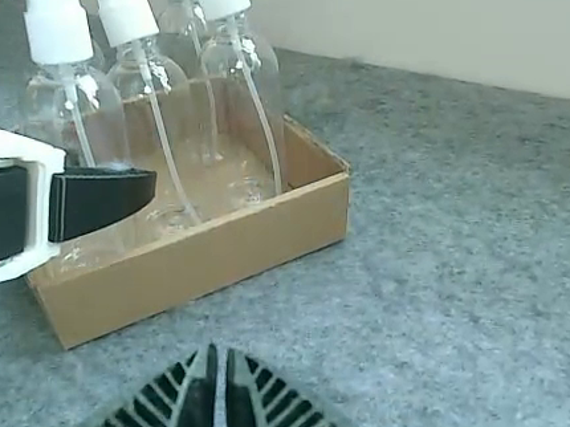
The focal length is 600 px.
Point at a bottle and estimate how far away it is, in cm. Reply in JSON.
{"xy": [237, 60], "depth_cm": 28.3}
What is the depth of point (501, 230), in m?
0.31
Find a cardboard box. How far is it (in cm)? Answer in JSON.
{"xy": [170, 272], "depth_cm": 26.8}
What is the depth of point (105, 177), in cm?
21.7
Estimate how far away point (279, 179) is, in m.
0.33
